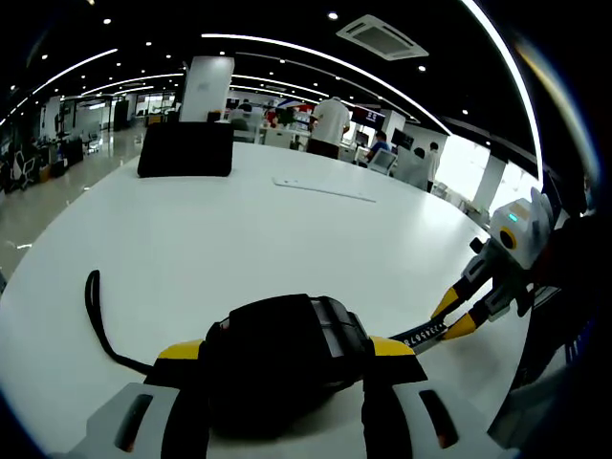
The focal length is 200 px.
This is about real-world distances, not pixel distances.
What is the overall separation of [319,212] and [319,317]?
305 mm

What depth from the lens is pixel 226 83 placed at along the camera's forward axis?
3726mm

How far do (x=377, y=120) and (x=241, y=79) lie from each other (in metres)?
4.812

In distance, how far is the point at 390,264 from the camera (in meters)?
0.282

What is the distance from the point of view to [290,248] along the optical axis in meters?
0.257

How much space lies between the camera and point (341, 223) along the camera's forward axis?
1.172 feet

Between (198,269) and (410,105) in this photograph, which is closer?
(198,269)

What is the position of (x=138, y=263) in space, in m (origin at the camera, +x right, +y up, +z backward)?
(-0.166, -0.024, -0.168)

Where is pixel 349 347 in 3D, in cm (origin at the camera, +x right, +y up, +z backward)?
(2.3, -4.5, -7.6)

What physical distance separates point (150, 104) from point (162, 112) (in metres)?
0.559

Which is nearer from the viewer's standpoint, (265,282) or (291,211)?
(265,282)

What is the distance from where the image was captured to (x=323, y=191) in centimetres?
48.1

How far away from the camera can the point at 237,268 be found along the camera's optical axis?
0.206 meters

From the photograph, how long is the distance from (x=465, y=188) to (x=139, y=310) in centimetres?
608.8

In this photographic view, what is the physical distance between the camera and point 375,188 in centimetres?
67.2

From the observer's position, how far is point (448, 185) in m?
4.313

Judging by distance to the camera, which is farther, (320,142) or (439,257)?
(320,142)
